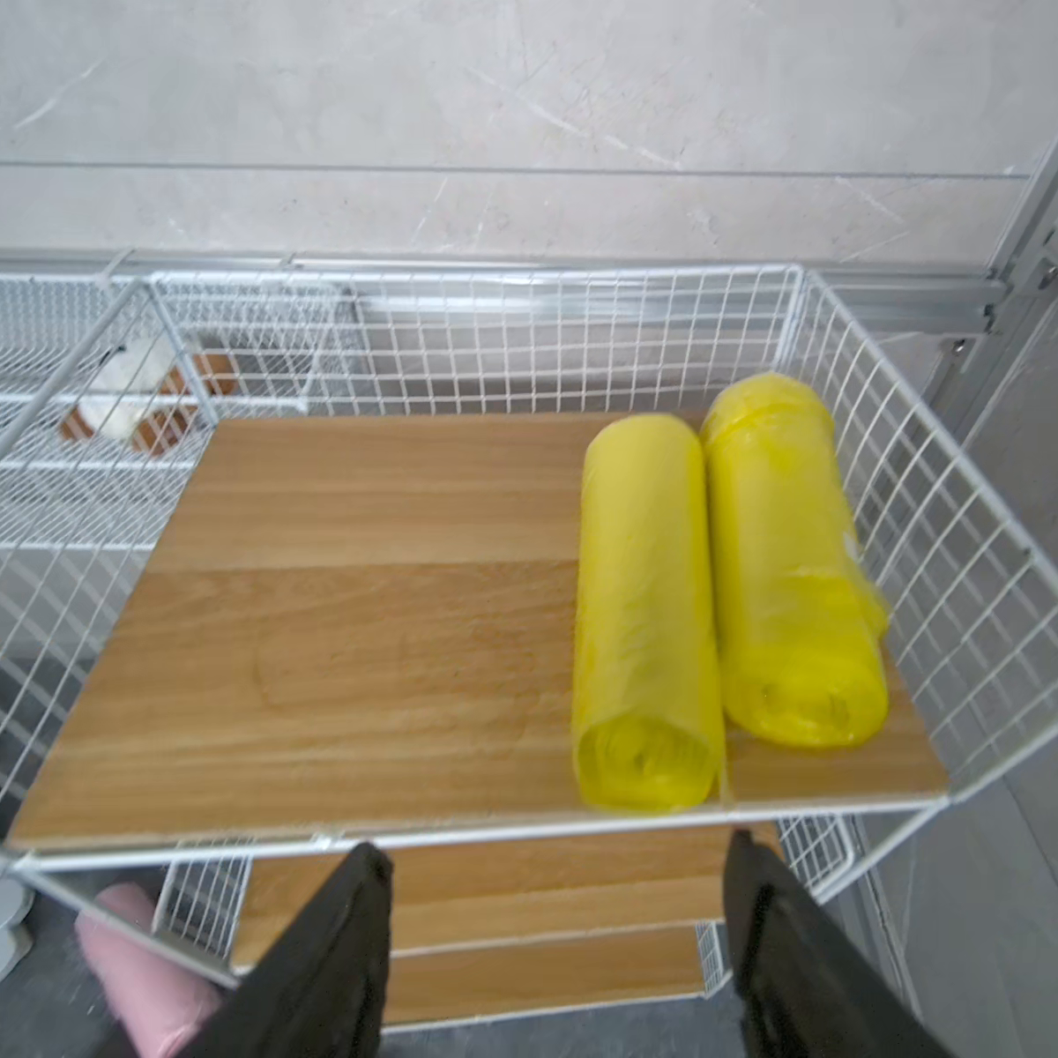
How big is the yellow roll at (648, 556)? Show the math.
Real size ≈ 13.4 cm
Edge pixels: (648, 415), (648, 810)
Size in the image = 810 - 415 = 395 px
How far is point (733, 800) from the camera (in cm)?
18.7
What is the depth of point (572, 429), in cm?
30.1
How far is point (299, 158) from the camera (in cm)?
34.8
